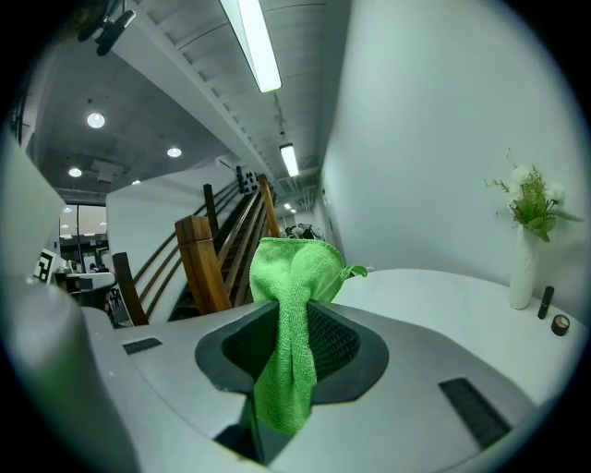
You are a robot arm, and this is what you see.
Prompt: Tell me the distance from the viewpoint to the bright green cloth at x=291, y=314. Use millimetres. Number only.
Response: 99

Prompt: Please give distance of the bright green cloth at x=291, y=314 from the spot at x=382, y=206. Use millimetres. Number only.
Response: 1100

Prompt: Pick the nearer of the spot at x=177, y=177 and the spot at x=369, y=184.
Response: spot at x=369, y=184

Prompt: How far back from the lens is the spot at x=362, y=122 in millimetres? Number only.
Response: 798

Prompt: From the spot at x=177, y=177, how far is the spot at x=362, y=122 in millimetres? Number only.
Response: 3078

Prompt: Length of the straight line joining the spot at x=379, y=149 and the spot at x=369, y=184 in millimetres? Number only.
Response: 330

